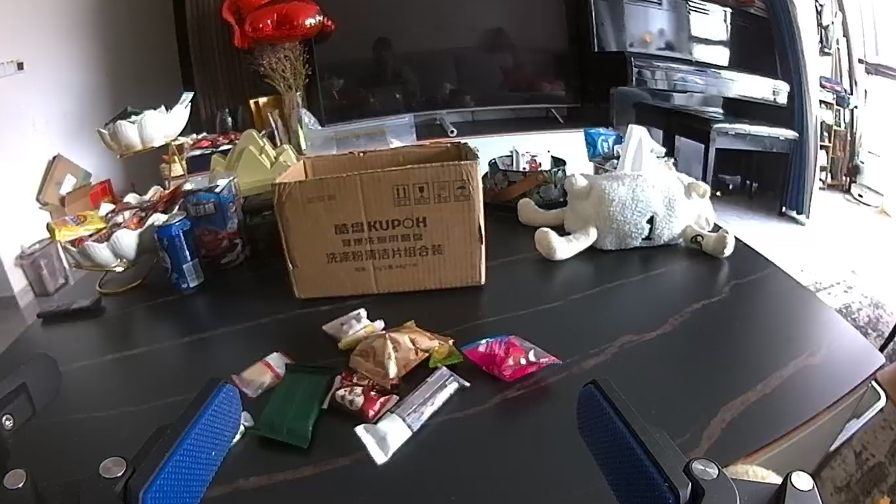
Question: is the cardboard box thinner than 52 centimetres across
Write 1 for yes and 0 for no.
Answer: 1

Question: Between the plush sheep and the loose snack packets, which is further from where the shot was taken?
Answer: plush sheep

